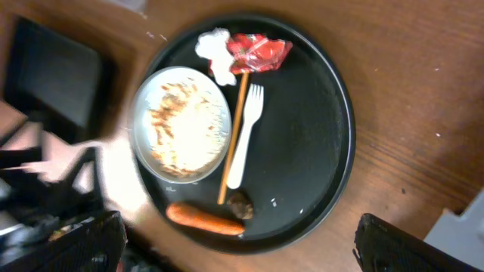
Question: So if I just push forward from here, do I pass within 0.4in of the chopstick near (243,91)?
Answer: no

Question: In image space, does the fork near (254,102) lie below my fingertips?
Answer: no

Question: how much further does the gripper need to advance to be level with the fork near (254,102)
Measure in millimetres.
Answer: 282mm

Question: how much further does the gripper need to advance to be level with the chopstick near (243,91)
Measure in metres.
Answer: 0.294m

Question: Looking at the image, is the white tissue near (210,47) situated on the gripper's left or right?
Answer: left

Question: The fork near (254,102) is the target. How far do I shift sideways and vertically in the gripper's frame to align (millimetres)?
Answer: 20mm to the right, 36mm down

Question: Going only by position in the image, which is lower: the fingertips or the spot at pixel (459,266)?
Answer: the spot at pixel (459,266)

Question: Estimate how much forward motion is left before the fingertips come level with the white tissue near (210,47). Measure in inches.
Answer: 12.1in

